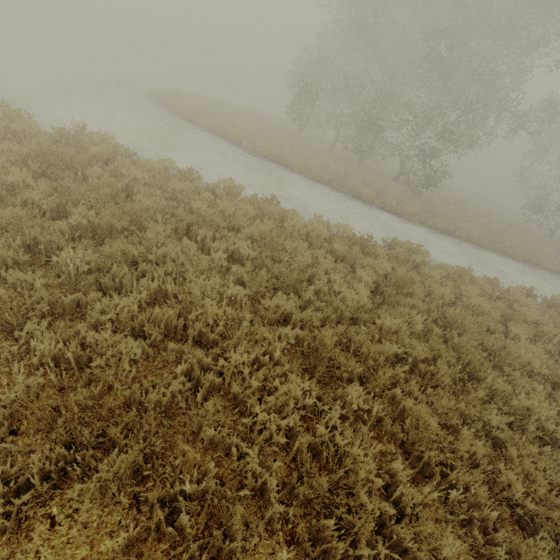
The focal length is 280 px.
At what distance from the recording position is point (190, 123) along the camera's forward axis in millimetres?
17664

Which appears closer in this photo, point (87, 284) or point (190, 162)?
point (87, 284)

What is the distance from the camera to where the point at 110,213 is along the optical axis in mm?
4838

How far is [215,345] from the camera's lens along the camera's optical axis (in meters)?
4.11

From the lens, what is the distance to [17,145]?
6216mm

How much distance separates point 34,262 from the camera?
4.28 metres

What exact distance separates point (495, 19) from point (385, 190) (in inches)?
404

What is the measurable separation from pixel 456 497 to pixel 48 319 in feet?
16.8

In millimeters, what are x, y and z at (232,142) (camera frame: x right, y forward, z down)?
(-2875, 17147, -8363)

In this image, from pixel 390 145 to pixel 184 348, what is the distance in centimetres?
2546

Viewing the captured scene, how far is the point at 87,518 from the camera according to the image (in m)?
2.30

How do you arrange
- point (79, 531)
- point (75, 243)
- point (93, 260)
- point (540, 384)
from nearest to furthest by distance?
point (79, 531) → point (93, 260) → point (75, 243) → point (540, 384)

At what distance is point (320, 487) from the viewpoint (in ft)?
8.85

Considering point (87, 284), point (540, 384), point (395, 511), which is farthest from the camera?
point (540, 384)

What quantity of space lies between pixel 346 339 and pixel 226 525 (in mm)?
2979

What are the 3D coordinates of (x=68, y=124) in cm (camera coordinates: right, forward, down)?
(-783, 1045, -577)

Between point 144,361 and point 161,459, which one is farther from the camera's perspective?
point 144,361

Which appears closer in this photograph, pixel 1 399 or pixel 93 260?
pixel 1 399

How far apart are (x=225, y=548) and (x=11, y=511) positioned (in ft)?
5.39

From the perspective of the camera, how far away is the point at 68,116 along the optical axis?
11370 millimetres

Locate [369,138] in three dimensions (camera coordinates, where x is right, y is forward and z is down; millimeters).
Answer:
(6292, 19827, -9904)

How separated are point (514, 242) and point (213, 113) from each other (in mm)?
22156

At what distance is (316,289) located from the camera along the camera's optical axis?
19.5ft
